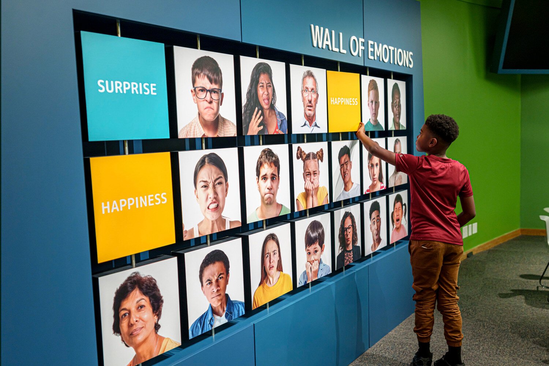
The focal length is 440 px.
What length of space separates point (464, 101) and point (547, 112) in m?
2.20

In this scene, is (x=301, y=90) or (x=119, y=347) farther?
(x=301, y=90)

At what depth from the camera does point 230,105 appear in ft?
7.56

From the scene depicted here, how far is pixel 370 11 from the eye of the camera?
336 cm

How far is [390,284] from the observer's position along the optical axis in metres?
3.73

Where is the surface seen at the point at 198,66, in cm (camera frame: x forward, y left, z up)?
(213, 36, 56)

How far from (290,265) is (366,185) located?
3.59 ft

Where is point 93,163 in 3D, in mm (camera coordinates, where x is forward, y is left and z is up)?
(1720, 700, 77)

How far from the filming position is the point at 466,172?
114 inches

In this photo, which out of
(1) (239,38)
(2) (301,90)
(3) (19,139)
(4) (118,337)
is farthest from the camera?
(2) (301,90)

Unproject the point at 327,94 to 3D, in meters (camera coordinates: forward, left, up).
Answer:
(3.02, -0.36, 0.60)

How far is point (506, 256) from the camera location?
601 cm

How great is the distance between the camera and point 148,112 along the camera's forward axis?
1936 millimetres

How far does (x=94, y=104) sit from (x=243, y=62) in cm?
90

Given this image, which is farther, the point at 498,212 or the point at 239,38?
the point at 498,212

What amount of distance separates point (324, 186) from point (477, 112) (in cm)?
410

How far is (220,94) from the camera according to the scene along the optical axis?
2.24m

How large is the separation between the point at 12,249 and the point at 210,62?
4.01 ft

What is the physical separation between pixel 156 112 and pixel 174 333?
1.02m

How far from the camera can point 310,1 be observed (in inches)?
109

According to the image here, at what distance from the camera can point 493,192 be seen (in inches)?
263

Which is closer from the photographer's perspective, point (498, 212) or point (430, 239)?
point (430, 239)

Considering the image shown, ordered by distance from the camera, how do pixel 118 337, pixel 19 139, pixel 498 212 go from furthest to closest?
1. pixel 498 212
2. pixel 118 337
3. pixel 19 139
